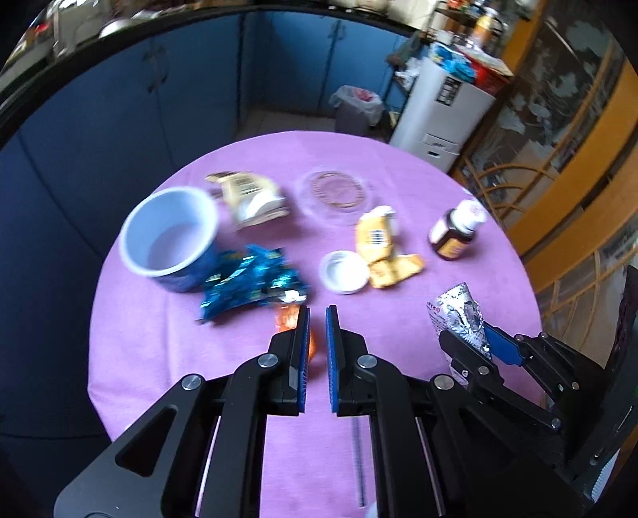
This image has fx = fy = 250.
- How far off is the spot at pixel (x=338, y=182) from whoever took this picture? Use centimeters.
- 27.6 cm.
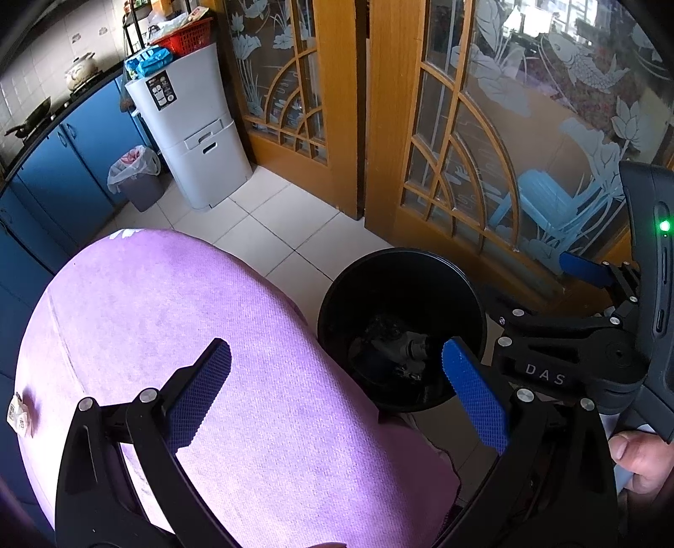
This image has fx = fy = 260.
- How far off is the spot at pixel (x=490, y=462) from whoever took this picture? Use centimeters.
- 52.2 cm.
